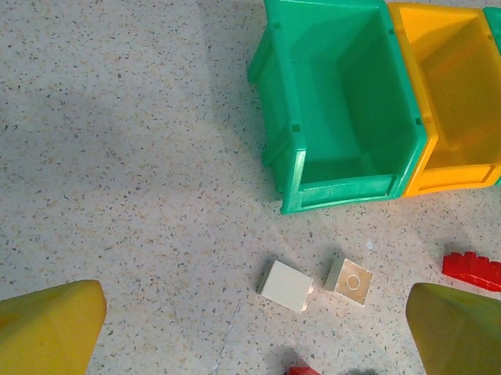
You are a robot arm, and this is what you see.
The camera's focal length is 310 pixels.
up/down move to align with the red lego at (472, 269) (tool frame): down by 13 cm
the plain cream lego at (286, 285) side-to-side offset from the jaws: right by 3 cm
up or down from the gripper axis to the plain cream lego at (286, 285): down
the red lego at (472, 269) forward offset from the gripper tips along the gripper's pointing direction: 16 cm
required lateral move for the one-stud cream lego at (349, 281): right
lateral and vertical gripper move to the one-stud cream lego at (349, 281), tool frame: right by 8 cm / down by 12 cm
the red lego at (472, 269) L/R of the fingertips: right
